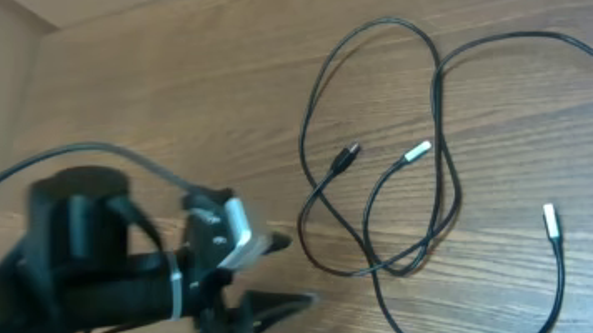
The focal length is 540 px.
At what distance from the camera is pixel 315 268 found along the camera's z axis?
589mm

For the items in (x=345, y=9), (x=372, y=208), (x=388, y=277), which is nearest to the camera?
(x=388, y=277)

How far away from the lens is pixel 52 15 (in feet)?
3.443

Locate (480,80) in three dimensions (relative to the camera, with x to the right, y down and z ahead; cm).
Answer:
(18.6, -8.6, 56.1)

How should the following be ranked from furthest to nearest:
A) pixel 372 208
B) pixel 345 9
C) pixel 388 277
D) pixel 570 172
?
pixel 345 9 > pixel 372 208 > pixel 388 277 > pixel 570 172

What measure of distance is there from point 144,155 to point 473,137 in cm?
48.7

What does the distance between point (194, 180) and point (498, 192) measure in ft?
1.307

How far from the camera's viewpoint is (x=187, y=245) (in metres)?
0.452

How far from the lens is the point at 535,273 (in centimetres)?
47.1

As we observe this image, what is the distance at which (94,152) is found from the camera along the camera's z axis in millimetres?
886

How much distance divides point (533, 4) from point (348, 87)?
0.682 ft

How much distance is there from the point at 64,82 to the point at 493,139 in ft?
2.627

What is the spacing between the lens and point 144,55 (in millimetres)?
895

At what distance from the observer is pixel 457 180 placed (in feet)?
1.761

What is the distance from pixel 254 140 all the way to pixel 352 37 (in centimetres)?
17.6

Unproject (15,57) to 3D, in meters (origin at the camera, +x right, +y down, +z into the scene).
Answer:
(-0.569, -0.221, 1.085)

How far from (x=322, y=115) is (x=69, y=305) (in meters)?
0.375

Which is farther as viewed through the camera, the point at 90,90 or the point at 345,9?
the point at 90,90

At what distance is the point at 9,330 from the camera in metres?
0.342

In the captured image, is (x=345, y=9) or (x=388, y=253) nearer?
(x=388, y=253)

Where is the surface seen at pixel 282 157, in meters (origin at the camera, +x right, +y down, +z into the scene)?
(-0.018, -0.010, 0.667)

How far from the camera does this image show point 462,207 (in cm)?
52.6
